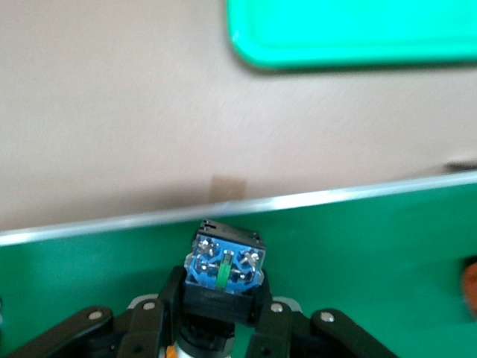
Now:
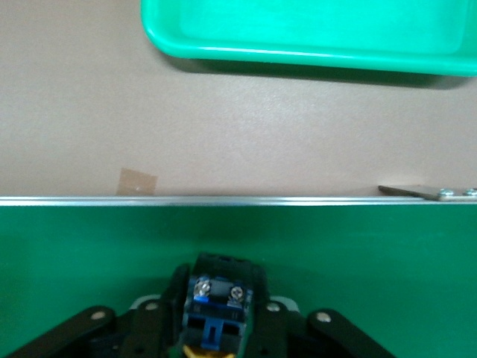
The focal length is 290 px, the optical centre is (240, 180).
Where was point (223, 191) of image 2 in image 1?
[308, 184]
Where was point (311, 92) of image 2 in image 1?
[380, 84]
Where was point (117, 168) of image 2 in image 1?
[208, 175]
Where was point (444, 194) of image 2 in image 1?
out of view
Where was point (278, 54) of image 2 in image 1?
[357, 55]
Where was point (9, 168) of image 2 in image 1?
[105, 189]
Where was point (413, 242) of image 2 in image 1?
out of view
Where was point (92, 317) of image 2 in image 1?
on the gripper
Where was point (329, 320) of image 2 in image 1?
on the gripper
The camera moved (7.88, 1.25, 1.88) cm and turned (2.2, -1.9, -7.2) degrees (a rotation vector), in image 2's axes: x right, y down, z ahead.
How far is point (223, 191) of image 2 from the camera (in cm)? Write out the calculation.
Match in image 1: (308, 184)
Lens distortion: small
With the camera's turn undone = (308, 184) rotated by (-2.2, 1.9, 7.2) degrees = (317, 204)
Disparity in x = 317 - 223 = 94 px
Pixels from centre = 317 - 240 = 77 px
Depth = (focal length * move right - pixels from centre * move ahead) / disparity = (290 * 7.88 - 77 * 1.88) / 94 = (2285.2 - 144.76) / 94 = 2140.44 / 94 = 22.8 cm
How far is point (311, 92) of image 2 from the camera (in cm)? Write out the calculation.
Match in image 1: (380, 84)
Lens distortion: small
With the camera's turn undone = (380, 84) rotated by (-2.2, 1.9, 7.2) degrees = (401, 114)
Disparity in x = 401 - 311 = 90 px
Pixels from centre = 401 - 240 = 161 px
Depth = (focal length * move right - pixels from centre * move ahead) / disparity = (290 * 7.88 - 161 * 1.88) / 90 = (2285.2 - 302.68) / 90 = 1982.52 / 90 = 22.0 cm
